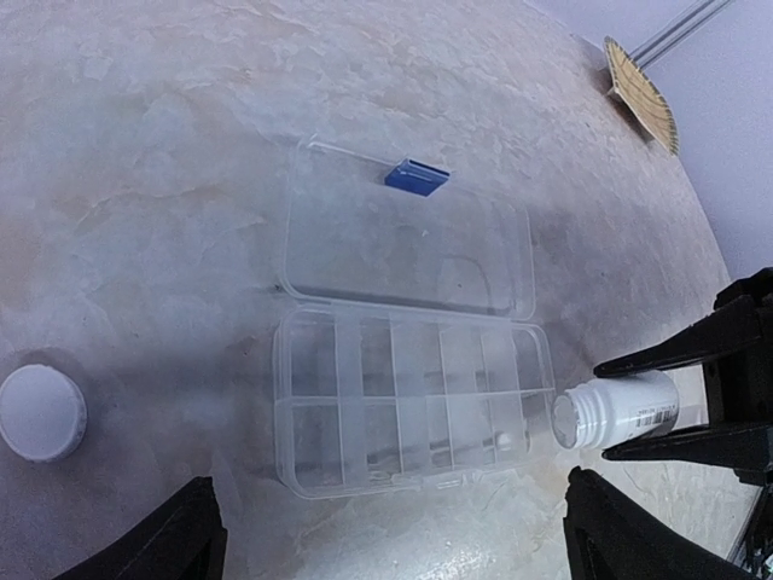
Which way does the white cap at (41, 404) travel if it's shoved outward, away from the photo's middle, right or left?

left

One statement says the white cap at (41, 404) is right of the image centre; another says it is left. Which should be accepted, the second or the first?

the second

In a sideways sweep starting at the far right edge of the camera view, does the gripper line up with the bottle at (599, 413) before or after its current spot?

before

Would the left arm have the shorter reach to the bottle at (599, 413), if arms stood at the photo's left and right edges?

no

